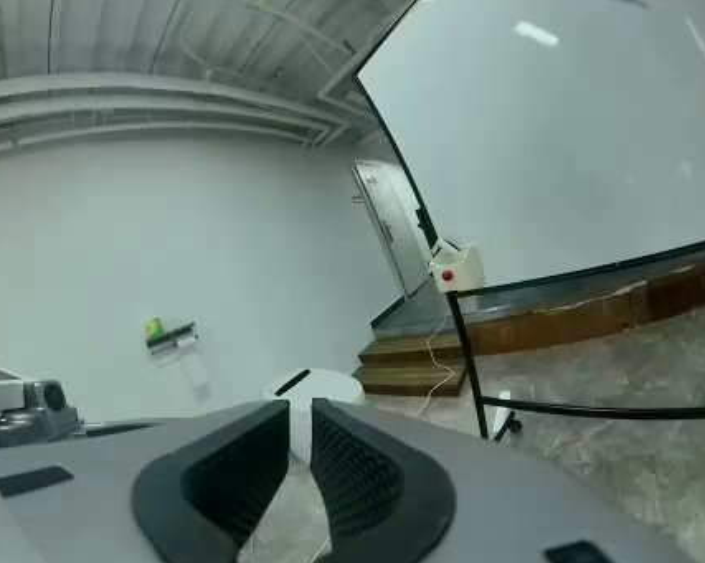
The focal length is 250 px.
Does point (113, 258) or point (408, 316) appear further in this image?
point (408, 316)

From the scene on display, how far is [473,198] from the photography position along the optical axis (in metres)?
0.703

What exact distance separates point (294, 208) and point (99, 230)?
1.605 metres

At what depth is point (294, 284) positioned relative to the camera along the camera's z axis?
6.555 ft

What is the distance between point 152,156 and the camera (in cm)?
129.1

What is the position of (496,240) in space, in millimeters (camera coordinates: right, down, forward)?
(418, -116, 697)

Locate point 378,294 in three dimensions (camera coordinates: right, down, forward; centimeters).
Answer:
(30.6, 15.2, 291.0)

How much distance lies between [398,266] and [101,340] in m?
3.268

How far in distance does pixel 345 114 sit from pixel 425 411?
3.034 metres

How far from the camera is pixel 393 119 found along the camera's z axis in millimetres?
777

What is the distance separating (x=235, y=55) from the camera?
1.377 m

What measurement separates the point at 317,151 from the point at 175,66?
183.8cm

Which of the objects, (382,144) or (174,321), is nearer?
(174,321)

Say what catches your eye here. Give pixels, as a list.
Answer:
- whiteboard (596, 101)

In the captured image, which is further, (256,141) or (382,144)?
(382,144)

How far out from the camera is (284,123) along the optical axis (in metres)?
2.261

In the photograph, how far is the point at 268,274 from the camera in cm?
182.3

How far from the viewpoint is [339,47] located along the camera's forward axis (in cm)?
161.4
